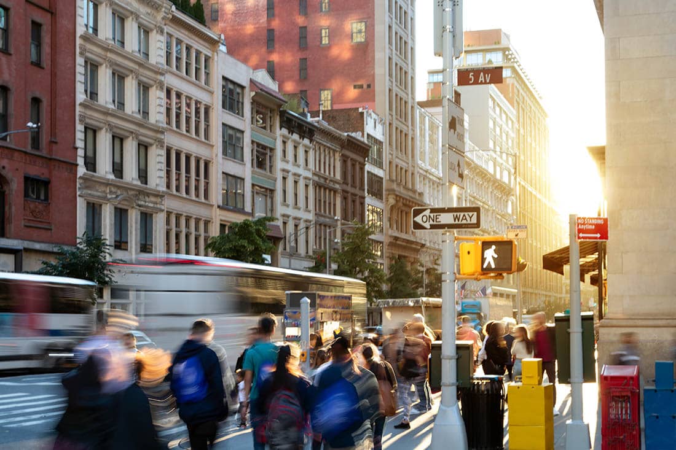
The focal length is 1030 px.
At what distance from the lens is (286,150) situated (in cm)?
7175

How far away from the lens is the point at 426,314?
60344 millimetres

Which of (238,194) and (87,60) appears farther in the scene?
(238,194)

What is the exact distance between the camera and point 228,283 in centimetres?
2952

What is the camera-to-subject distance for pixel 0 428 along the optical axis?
1892 cm

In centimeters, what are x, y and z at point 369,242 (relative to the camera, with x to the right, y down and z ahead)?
(221, 125, 7212)

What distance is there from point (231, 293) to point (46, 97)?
22.5 metres

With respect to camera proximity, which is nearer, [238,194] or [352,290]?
[352,290]

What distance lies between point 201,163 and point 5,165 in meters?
17.8

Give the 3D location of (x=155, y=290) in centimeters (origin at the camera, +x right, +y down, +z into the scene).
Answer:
(-521, 187, 2939)

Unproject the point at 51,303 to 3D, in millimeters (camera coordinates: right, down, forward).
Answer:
(-10293, 2830, 37094)

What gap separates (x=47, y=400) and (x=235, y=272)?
7043mm

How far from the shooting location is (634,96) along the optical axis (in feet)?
66.8

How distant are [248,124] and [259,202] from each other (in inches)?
209

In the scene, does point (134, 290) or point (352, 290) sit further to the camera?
point (352, 290)

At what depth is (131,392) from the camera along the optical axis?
24.5 feet

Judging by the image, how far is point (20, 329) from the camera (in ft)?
114

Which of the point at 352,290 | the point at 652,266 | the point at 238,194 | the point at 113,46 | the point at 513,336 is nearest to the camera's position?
the point at 652,266

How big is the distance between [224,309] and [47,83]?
2330 centimetres

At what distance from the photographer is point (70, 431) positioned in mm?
7566

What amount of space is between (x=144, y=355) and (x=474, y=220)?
485 centimetres

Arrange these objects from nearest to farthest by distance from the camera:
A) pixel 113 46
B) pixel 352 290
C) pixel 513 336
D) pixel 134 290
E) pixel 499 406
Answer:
pixel 499 406, pixel 513 336, pixel 134 290, pixel 352 290, pixel 113 46

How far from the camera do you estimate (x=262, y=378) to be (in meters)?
10.9
